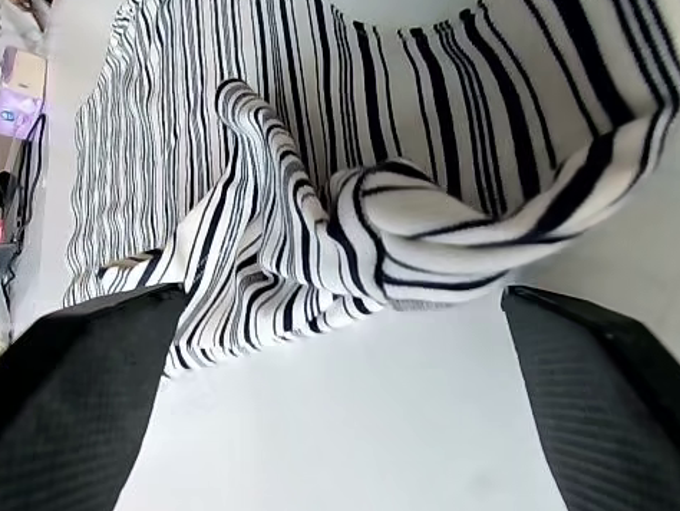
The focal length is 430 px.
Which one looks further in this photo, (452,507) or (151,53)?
(151,53)

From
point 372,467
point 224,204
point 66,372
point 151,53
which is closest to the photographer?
point 66,372

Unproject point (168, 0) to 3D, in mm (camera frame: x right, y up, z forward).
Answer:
(-100, 148, 266)

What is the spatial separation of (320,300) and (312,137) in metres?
0.060

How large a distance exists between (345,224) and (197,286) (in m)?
0.104

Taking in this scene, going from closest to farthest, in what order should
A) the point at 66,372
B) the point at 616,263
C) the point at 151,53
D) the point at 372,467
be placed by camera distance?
the point at 66,372 → the point at 616,263 → the point at 372,467 → the point at 151,53

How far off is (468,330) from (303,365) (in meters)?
0.064

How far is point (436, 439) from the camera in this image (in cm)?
10.5

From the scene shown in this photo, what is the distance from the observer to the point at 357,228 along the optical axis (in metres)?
0.085

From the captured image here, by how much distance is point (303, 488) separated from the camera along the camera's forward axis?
5.42 inches

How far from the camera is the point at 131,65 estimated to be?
30.7cm

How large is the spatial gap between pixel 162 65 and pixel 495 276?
250mm

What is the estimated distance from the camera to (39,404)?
0.056 m

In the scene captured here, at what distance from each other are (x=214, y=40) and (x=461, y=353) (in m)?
0.190

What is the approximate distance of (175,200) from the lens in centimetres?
22.5

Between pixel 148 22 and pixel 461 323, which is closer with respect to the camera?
pixel 461 323

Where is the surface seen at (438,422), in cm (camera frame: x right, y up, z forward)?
(2.4, -4.1, 10.5)

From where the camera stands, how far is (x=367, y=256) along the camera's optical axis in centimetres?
8.6

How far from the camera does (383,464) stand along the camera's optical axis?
0.116m

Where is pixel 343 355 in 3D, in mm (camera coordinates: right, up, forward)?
(1, -31, 132)

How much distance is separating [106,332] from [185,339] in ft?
0.397

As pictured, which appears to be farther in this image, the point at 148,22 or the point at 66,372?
the point at 148,22

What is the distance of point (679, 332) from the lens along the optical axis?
0.078 meters
